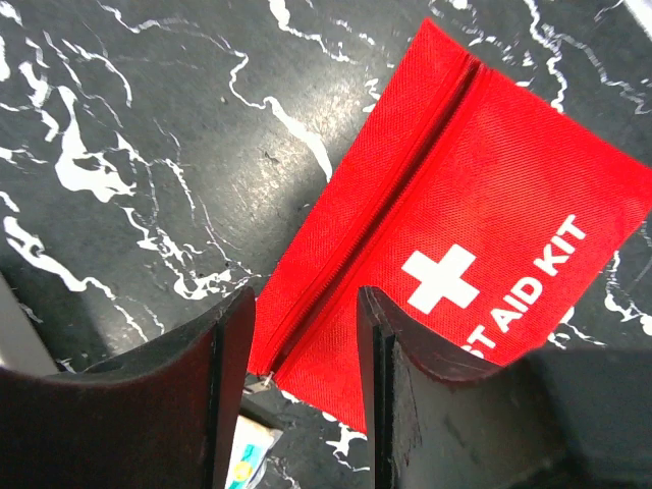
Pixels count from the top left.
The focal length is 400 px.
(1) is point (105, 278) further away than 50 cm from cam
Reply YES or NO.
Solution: NO
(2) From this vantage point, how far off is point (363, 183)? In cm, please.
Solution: 18.4 cm
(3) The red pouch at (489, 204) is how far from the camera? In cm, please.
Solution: 17.9 cm
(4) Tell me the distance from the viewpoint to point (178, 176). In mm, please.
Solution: 200 mm
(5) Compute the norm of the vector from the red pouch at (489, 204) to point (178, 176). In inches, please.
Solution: 5.9 in
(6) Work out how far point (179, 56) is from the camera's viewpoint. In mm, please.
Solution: 188 mm
